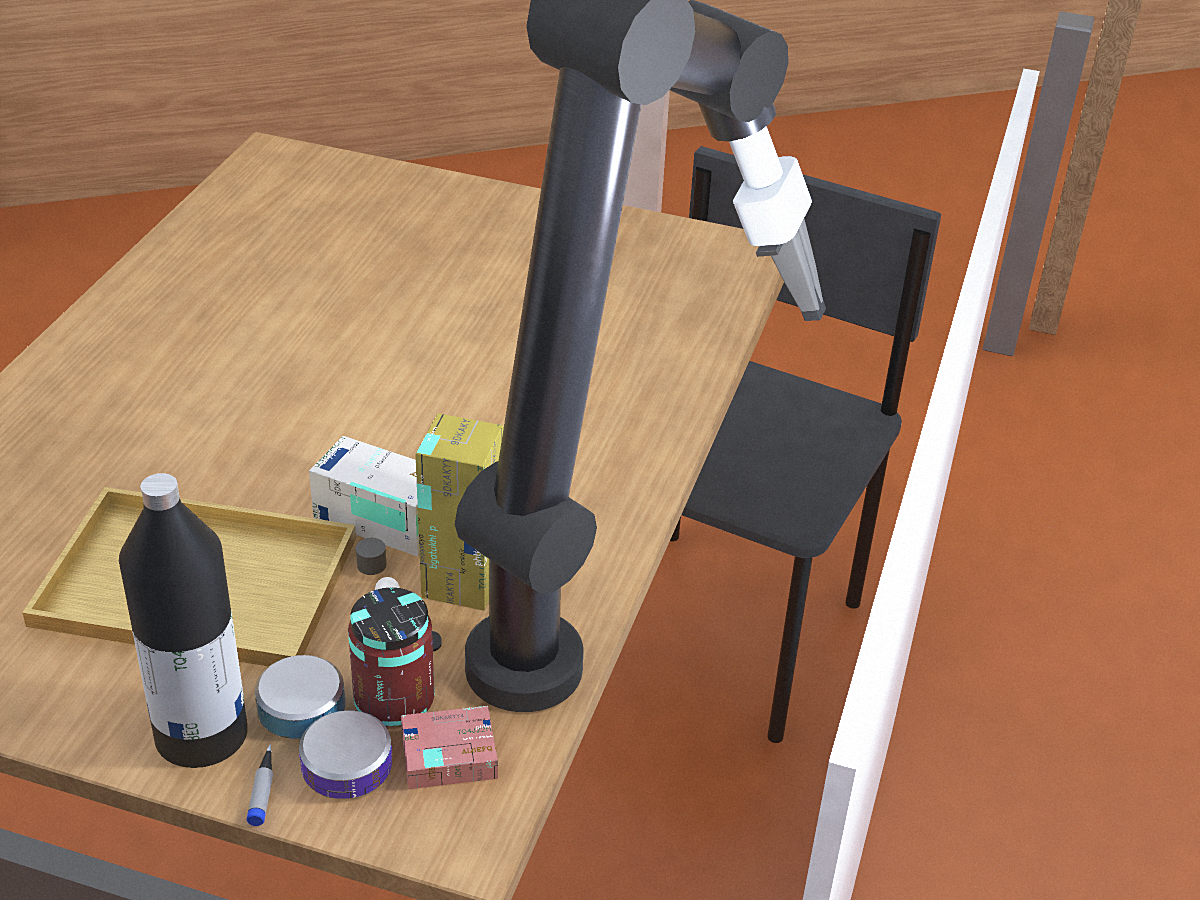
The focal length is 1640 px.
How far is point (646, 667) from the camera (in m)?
2.952
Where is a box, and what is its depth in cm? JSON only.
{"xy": [368, 492], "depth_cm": 175.1}
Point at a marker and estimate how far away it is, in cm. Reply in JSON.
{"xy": [261, 791], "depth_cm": 150.1}
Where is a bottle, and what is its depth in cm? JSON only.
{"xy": [183, 629], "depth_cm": 142.7}
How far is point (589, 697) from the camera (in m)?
1.627
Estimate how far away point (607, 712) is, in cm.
286.5
